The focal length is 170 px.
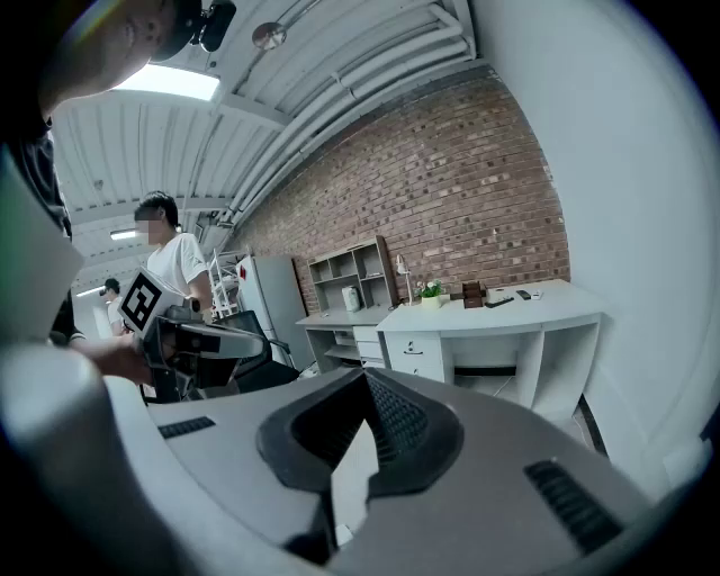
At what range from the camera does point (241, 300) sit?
82.97 inches

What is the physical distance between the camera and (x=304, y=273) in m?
2.142

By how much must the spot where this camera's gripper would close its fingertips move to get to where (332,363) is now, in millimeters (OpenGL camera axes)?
(-353, -828, -1764)

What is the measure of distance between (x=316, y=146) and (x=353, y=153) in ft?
1.842

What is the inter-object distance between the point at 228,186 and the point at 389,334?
3.279 m

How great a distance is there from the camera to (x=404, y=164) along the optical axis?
47.27 inches

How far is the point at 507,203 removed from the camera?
0.892 metres

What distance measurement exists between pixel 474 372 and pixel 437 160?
5.743ft

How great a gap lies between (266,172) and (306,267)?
133.0 cm

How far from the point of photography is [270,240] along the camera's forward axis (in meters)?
2.421

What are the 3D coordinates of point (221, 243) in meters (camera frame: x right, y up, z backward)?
(-3.487, 1.099, -3.395)

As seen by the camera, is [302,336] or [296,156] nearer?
[296,156]

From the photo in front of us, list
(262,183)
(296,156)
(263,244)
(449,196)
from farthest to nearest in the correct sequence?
(263,244) > (262,183) > (296,156) > (449,196)

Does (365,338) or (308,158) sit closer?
(365,338)

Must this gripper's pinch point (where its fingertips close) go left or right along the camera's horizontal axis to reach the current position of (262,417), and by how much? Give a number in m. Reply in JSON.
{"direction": "left", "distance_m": 0.028}

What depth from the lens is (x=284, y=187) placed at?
2015 millimetres

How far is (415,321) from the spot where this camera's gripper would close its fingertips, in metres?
0.910

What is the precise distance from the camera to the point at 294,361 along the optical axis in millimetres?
1922

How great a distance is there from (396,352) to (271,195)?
268.0 cm

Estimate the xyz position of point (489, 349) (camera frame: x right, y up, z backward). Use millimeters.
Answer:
(1002, -484, -1127)

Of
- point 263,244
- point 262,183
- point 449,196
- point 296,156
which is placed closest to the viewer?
point 449,196

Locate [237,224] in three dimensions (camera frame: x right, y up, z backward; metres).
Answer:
(-2.677, 1.366, -3.033)

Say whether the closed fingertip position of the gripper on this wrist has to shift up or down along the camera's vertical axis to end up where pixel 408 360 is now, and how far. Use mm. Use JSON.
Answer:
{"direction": "down", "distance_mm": 384}

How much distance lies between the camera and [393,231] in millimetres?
1400

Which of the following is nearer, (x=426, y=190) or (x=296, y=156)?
(x=426, y=190)

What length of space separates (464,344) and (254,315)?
192.6 centimetres

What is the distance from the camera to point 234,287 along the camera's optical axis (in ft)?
8.960
